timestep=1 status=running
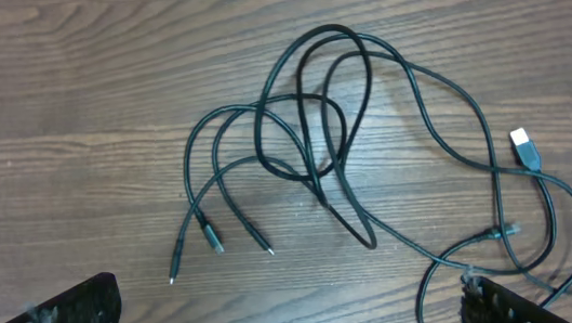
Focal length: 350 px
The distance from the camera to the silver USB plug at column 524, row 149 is 33 cm.
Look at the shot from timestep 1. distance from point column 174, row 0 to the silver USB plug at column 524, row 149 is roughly 36 cm
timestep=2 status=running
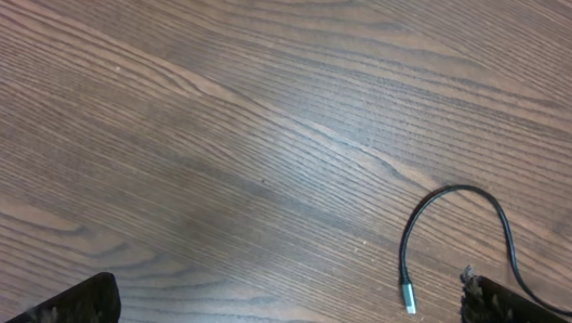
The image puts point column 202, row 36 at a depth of 32 cm.
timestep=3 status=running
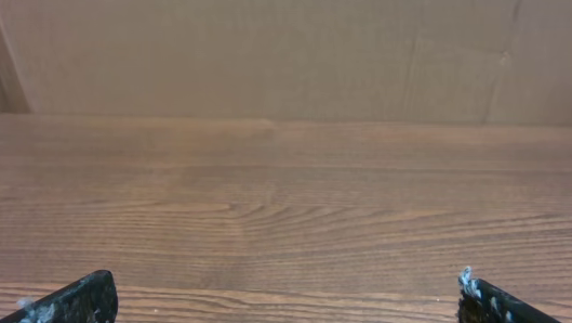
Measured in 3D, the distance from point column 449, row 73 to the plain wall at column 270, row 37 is 30 cm.
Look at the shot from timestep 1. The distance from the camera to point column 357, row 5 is 34 cm.
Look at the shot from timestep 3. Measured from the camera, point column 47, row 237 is 36 cm away.
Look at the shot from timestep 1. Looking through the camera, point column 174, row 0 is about 34 cm away.
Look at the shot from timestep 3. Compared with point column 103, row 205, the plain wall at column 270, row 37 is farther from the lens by 16 cm.
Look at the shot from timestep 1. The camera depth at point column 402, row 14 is 34 cm.
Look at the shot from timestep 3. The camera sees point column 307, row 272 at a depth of 32 cm.
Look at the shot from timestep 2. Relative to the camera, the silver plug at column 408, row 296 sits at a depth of 33 cm.
